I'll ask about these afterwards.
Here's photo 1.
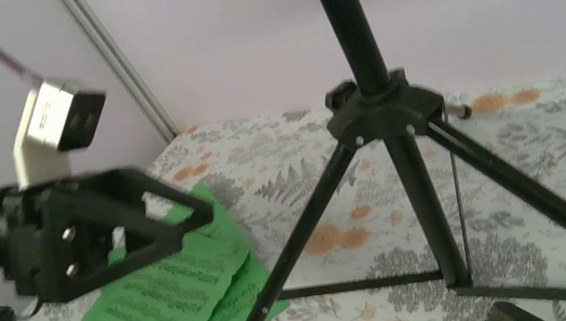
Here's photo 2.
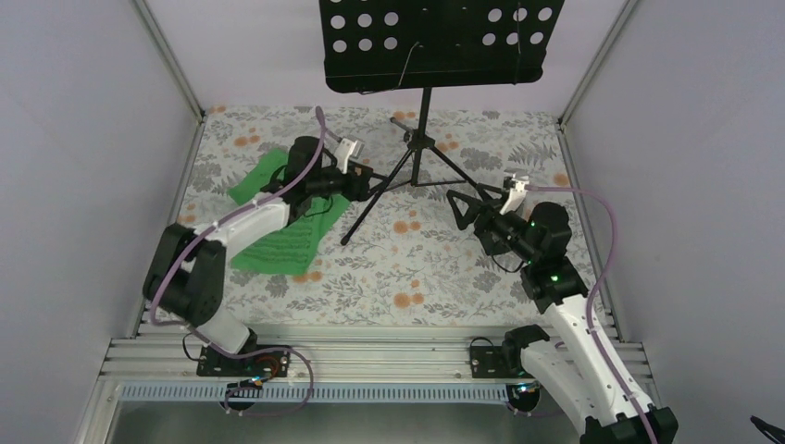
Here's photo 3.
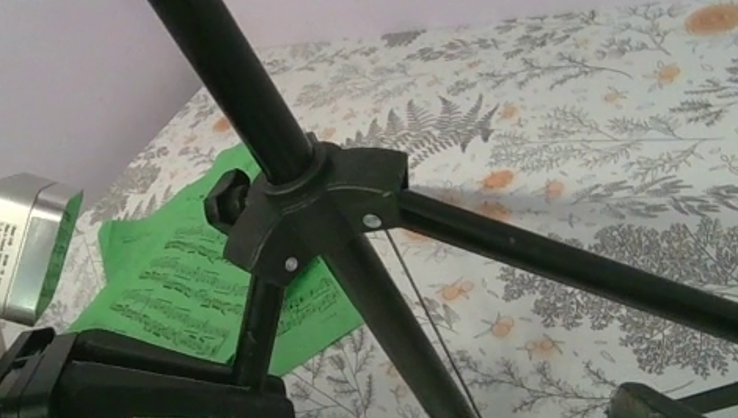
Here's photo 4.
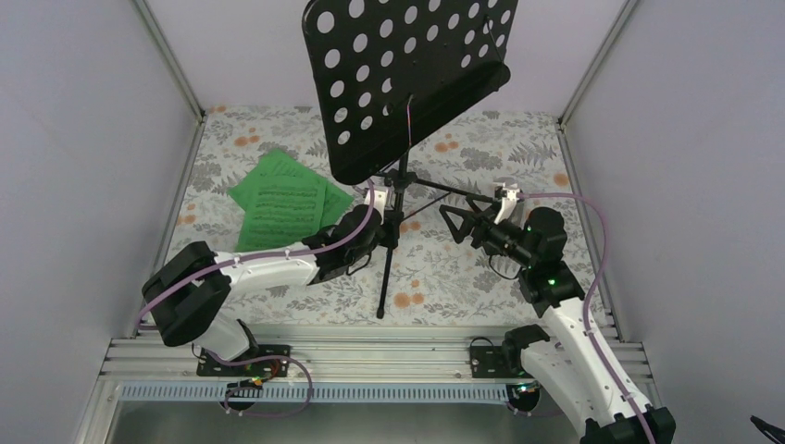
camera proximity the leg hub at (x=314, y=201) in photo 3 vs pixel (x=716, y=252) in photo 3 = the leg hub at (x=314, y=201) in photo 3
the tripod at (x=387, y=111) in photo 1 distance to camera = 27.5 cm
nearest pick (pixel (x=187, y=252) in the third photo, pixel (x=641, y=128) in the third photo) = pixel (x=641, y=128) in the third photo
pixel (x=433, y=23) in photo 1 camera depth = 57.9 cm
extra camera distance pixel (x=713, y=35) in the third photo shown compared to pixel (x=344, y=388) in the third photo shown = 10.1 cm
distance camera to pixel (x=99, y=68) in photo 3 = 84.0 cm
